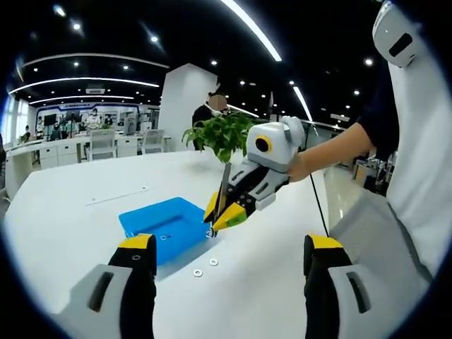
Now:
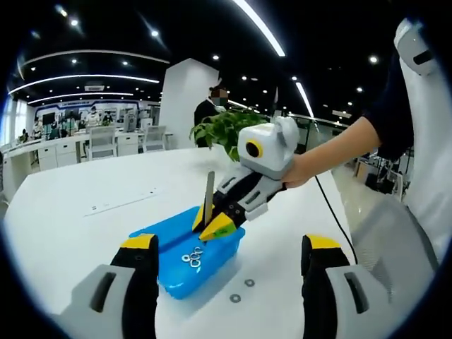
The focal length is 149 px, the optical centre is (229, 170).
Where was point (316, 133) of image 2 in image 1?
[314, 136]
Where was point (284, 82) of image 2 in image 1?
[282, 86]
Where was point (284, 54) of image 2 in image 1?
[280, 59]
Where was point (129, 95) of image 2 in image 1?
[130, 99]
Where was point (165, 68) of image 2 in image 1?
[165, 72]
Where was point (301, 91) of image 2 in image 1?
[299, 95]
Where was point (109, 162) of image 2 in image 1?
[109, 162]
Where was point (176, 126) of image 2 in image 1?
[174, 129]
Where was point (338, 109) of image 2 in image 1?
[336, 113]
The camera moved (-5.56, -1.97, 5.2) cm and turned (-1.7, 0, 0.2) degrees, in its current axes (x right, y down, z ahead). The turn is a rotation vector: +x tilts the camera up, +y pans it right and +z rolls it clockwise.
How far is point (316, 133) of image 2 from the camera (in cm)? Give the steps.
Same point in image 1: (314, 136)
Lens distortion: too large to triangulate
Estimated depth ≈ 490.7 cm
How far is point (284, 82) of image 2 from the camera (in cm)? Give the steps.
Same point in image 1: (282, 86)
Lens distortion: too large to triangulate
Estimated depth ≈ 363.5 cm
